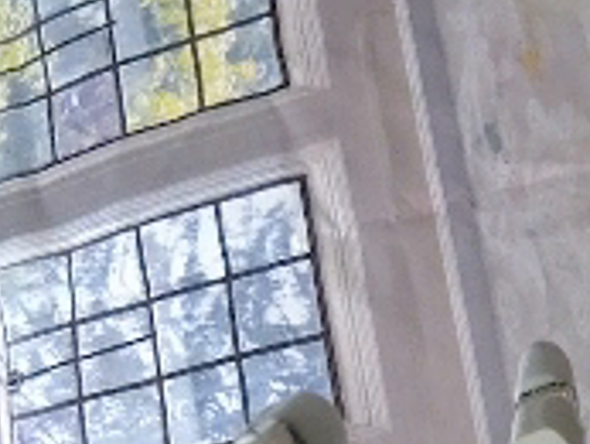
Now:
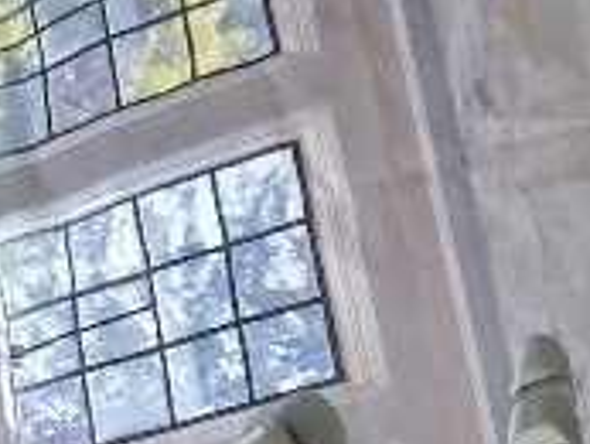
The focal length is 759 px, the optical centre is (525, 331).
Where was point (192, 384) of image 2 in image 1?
[189, 417]
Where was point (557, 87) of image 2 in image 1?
[567, 130]
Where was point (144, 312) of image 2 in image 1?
[143, 342]
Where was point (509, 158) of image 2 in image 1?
[518, 202]
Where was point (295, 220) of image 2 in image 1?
[299, 254]
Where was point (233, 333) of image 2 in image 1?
[232, 366]
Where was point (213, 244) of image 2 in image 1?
[215, 275]
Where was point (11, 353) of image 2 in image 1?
[9, 379]
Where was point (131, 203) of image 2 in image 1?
[133, 231]
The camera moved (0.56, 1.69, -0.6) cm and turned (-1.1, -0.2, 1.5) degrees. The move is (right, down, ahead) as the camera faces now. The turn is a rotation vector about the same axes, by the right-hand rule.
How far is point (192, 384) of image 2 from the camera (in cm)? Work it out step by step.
Match in image 1: (189, 417)
Lens distortion: small, but non-square pixels can throw off triangulation
Depth: about 55.3 cm
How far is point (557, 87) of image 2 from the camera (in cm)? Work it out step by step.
Match in image 1: (567, 130)
Lens distortion: small, but non-square pixels can throw off triangulation
Depth: about 53.7 cm
